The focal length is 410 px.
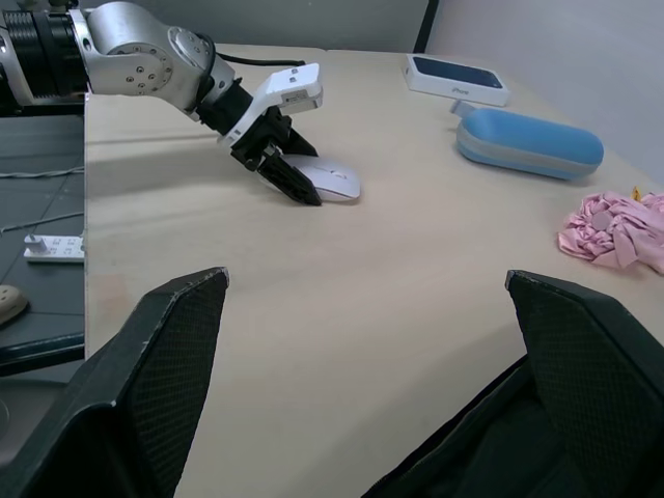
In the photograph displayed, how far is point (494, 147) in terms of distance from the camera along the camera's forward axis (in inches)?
20.01

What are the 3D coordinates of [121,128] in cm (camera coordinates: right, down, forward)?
(-21.2, -12.1, 40.9)

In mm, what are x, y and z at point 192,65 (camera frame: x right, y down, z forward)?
(-114, -148, 330)

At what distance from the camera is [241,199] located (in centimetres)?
37.3

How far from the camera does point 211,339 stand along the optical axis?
0.090 m

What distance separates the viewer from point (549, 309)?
84 millimetres

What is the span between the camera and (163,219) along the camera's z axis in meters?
0.337

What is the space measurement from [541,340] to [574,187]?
54.7 cm

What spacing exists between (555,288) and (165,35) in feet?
1.107

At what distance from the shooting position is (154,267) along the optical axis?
0.303m

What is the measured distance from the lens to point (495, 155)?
0.516m

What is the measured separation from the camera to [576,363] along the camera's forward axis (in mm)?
74

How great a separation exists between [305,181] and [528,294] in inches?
12.28

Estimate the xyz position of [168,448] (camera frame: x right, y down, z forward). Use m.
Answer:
(-0.027, 0.033, 0.067)

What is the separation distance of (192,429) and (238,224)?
28.4cm

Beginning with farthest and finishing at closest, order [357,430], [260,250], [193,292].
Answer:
[260,250], [357,430], [193,292]

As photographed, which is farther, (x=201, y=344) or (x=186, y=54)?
(x=186, y=54)

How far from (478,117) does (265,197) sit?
1.007 ft

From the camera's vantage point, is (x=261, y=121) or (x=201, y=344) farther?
(x=261, y=121)

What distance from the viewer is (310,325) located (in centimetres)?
29.5

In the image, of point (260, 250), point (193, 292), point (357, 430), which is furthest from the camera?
point (260, 250)

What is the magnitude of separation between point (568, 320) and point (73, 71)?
35.1 cm
